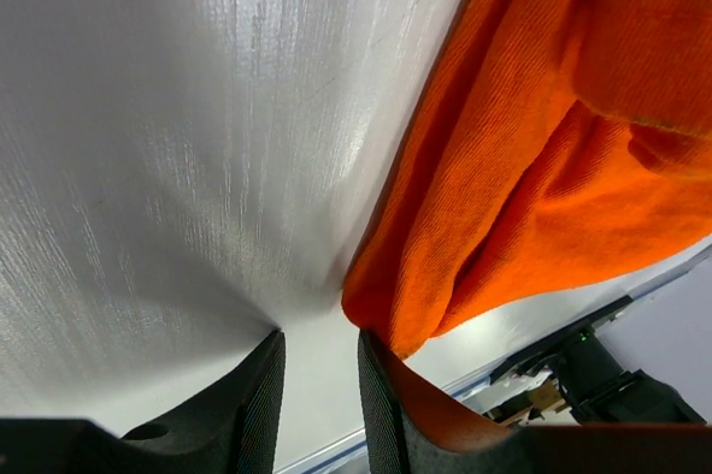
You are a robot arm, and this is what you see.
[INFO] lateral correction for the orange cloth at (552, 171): Right by 2.3 in.
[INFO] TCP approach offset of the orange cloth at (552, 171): 0.5 in.
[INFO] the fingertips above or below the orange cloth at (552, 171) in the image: Below.
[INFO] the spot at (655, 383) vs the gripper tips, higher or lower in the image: Lower.
